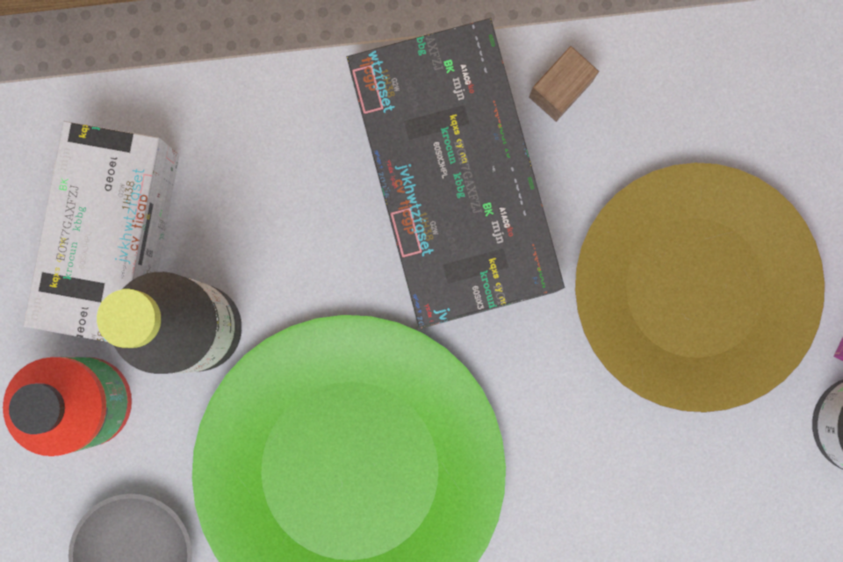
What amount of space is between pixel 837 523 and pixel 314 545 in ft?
1.163

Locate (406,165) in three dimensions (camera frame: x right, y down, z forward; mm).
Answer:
(-10, -74, 872)

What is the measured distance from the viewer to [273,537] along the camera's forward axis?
3.013 feet

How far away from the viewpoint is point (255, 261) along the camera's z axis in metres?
0.936

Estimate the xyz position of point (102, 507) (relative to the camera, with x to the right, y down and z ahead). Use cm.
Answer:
(-21.1, 15.0, 90.4)

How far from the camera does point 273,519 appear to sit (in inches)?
36.29

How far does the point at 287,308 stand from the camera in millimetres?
934

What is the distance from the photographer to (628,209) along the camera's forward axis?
924mm

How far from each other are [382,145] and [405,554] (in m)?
0.275

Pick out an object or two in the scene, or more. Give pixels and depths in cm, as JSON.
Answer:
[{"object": "plate", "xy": [700, 287], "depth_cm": 93.1}, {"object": "bottle", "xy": [66, 405], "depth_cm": 81.9}]

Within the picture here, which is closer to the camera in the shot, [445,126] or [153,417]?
[445,126]

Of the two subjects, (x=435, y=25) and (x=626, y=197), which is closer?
(x=626, y=197)

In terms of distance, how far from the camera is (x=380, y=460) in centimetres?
92.4

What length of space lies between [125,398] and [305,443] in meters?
0.124

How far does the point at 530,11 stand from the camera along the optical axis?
159.9 cm

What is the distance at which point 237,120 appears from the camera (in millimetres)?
941
